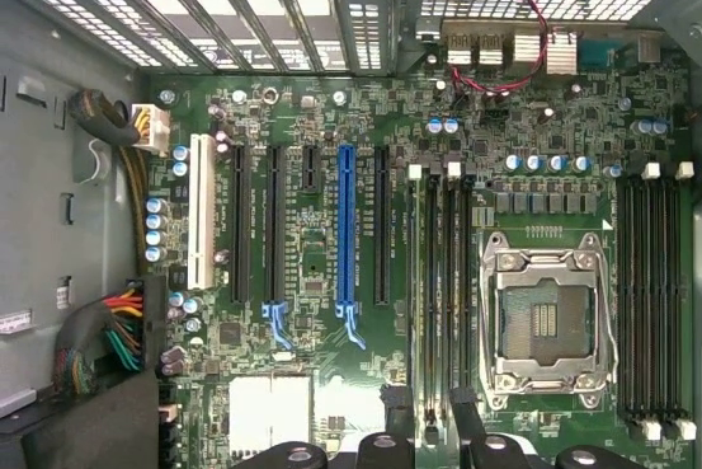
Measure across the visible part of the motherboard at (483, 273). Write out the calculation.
Physical span ≈ 30.7 cm
Edge pixels: (168, 283), (690, 267)
Span in pixels = √((690 − 168)² + (283 − 267)²) = 522 px
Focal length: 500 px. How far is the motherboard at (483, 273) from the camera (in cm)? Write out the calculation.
Distance from the camera = focal length × physical span / span in pixels = 500 × 30.7 / 522 = 29.4 cm
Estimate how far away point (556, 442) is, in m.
0.292
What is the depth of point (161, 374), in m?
0.278
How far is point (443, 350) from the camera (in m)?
0.290
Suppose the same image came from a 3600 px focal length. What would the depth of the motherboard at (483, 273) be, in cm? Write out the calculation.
Distance from the camera = focal length × physical span / span in pixels = 3600 × 30.7 / 522 = 211.7 cm
